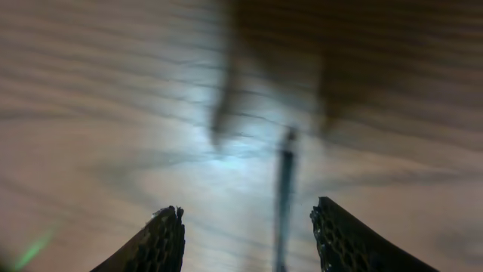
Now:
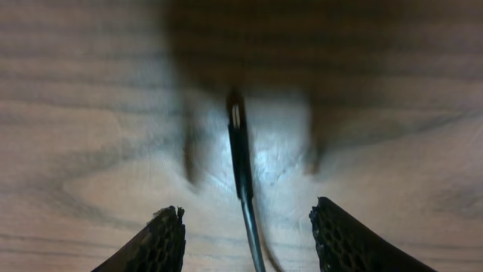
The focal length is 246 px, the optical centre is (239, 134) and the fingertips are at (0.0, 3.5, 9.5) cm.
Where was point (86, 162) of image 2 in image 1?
[151, 159]
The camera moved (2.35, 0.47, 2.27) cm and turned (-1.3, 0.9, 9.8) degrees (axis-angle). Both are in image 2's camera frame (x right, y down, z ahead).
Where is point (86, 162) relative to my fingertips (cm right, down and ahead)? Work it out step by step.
In image 1: (151, 159)
Lens distortion: small
Corrected for the turn = (151, 159) rotated by (1.3, -0.9, -9.8) degrees = (152, 168)
Shift in x = 152 - 86 = 66 px
Pixels from centre = 152 - 239 = -87 px
Depth = (focal length * move right - pixels from centre * move ahead) / shift = (246 * 2.35 - (-87) * 2.27) / 66 = (578.1 - (-197.49)) / 66 = 775.59 / 66 = 11.8 cm
Right of the camera = (x - centre x) * depth / focal length = (86 - 239) * 11.8 / 246 = -7.3 cm
Down from the camera = (y - centre y) * depth / focal length = (162 - 134) * 11.8 / 246 = 1.3 cm
Offset = (right, down, depth) - fingertips = (-7.3, 1.3, 11.8) - (0.0, 3.5, 9.5) = (-7.3, -2.2, 2.3) cm
Is that point where the fingertips would close? no
